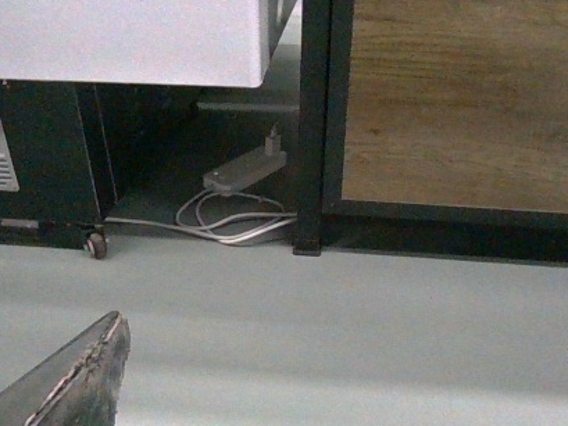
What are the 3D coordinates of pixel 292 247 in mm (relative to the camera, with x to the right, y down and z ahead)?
(17, 66, 1059)

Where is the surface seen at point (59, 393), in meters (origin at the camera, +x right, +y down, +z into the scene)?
(-0.031, 0.025, 0.076)

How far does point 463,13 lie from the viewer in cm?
80.3

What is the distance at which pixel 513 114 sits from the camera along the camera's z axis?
0.87 meters

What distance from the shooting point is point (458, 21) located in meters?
0.81

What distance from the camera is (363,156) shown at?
3.060ft

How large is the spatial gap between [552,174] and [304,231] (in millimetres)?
436

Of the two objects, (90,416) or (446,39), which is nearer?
(90,416)

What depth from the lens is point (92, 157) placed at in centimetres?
98.7

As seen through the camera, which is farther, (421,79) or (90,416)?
(421,79)

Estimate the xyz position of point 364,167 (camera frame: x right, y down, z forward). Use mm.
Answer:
(138, -78, 943)

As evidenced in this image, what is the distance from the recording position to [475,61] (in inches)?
32.93

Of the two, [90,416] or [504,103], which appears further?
[504,103]

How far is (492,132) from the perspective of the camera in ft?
2.92

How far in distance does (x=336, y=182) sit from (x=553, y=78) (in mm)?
378

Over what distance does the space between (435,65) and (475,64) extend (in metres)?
0.06

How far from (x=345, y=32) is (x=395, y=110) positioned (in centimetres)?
15.0

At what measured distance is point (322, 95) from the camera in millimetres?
881

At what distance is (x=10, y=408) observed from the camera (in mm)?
73

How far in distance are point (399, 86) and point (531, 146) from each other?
0.24 meters

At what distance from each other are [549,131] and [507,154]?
7.3 centimetres
